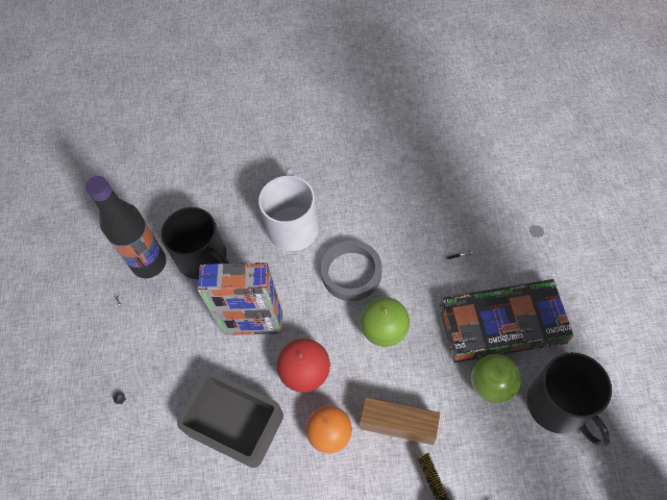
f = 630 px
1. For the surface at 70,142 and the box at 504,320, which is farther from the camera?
the surface at 70,142
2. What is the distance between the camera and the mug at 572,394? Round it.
92cm
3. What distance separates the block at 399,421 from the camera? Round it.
87cm
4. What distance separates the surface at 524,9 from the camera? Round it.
129cm
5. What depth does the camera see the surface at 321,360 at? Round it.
90cm
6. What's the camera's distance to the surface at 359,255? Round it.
104cm
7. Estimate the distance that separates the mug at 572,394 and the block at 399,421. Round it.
26cm
